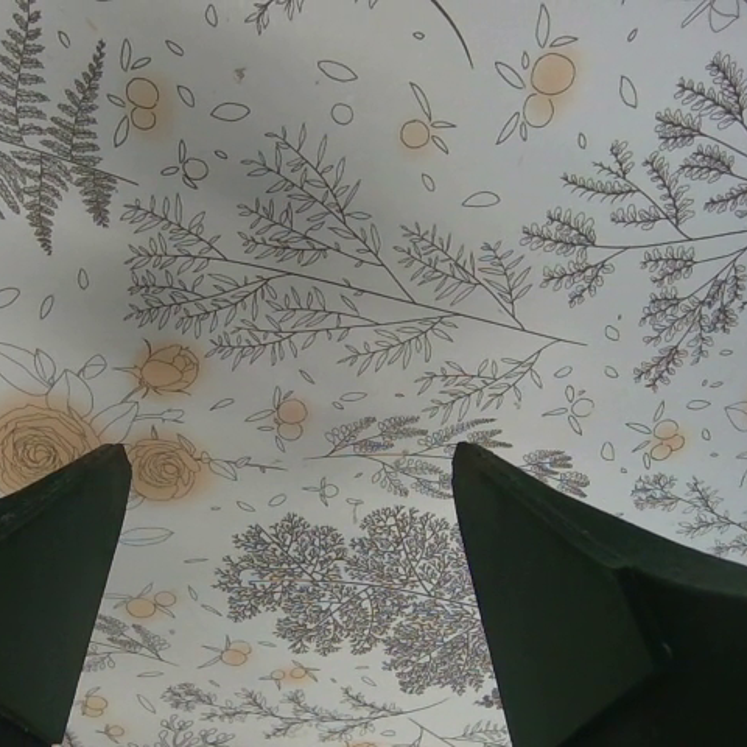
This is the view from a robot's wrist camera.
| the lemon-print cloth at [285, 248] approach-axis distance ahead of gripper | 7.2 cm. |
